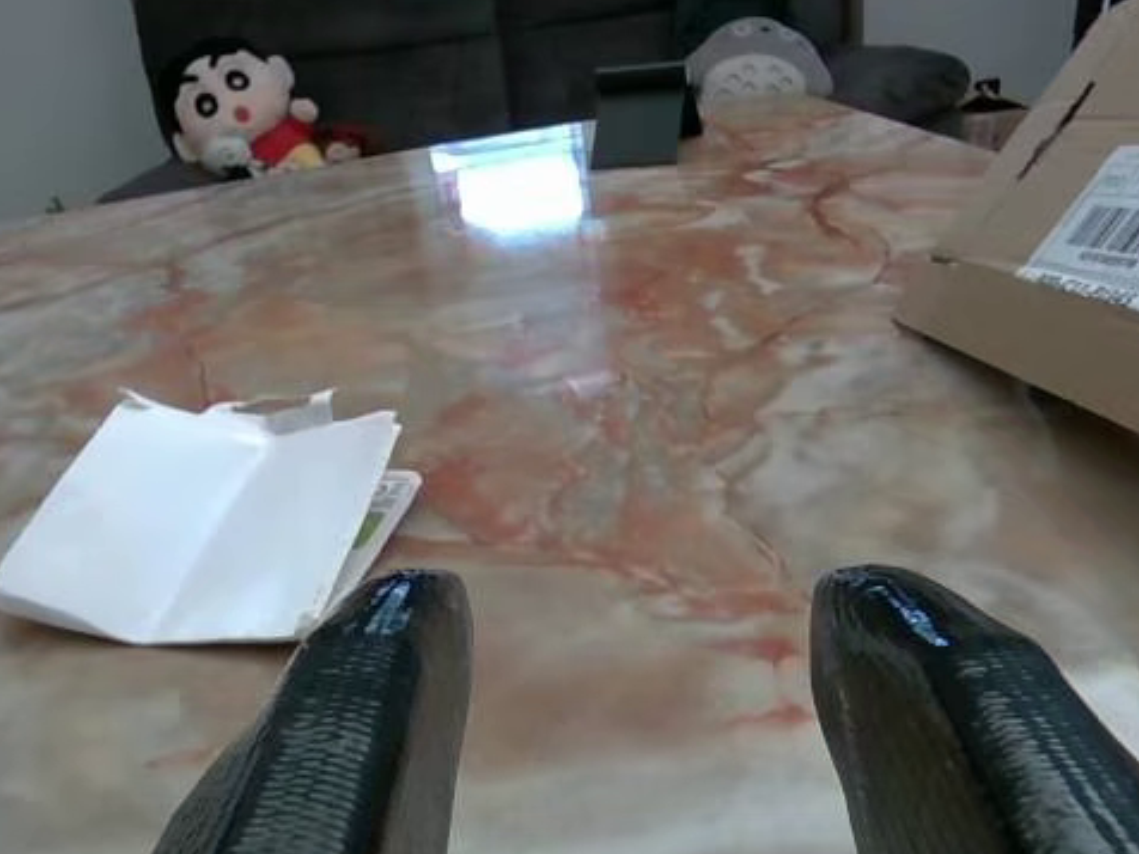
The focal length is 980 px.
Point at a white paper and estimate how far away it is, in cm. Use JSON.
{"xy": [204, 520], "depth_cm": 28.5}
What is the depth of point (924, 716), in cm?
7.3
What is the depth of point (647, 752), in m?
0.206
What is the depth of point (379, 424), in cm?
30.2
